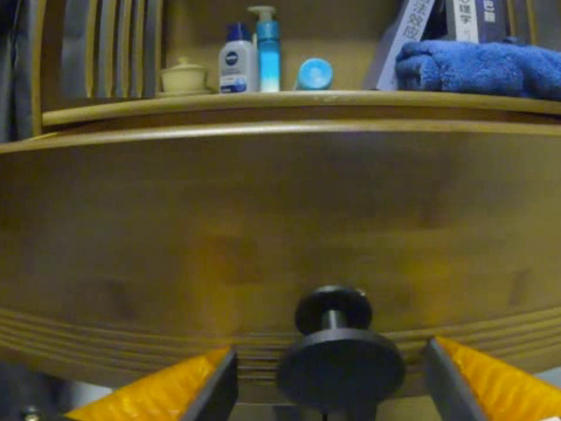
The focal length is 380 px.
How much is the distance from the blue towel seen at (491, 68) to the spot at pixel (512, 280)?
approx. 23.6 cm
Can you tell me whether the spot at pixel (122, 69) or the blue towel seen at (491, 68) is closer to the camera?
the blue towel seen at (491, 68)
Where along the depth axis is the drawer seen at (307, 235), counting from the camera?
approx. 12.5 cm
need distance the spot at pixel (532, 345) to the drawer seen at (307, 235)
approx. 12.1 cm
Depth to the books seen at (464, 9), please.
approx. 40.2 cm
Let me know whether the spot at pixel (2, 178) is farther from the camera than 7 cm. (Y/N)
Y
